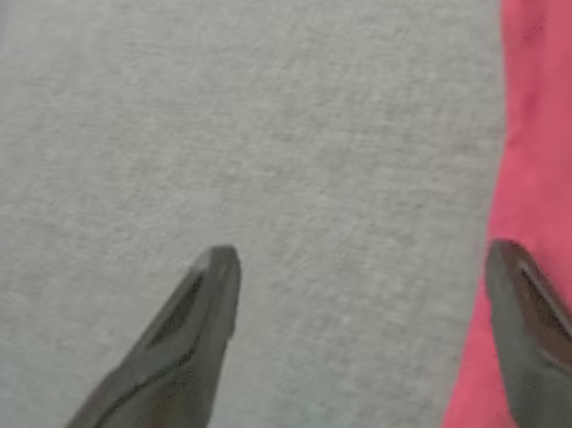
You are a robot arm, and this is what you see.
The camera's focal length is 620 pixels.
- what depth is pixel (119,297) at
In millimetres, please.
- 181 mm.
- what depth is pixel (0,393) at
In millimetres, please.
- 192 mm.
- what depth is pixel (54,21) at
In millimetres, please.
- 295 mm.
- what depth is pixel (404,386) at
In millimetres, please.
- 127 mm.
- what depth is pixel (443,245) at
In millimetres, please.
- 136 mm.
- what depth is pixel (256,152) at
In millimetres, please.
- 181 mm.
